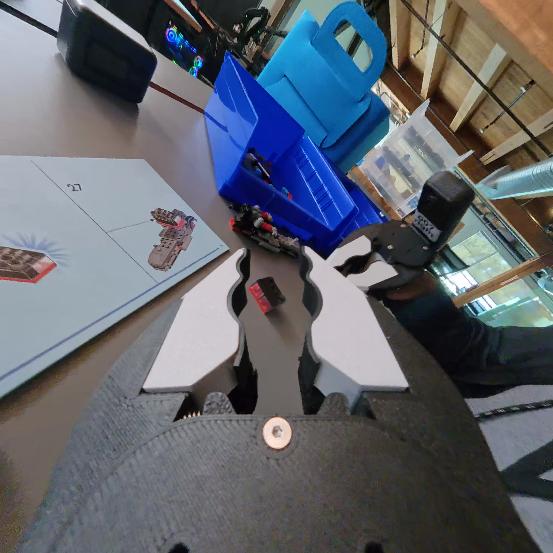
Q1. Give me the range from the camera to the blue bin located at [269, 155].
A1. about 21.7 in

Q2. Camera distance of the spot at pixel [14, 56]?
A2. about 7.9 in

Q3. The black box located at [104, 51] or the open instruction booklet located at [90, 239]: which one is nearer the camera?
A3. the open instruction booklet

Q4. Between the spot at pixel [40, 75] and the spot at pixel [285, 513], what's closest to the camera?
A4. the spot at pixel [285, 513]

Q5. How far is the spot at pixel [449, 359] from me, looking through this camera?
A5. about 14.2 in

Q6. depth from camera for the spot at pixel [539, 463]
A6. about 7.5 in

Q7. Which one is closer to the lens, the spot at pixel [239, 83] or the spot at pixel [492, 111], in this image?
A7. the spot at pixel [239, 83]

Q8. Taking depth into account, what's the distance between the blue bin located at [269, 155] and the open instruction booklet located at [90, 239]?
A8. about 19.2 in

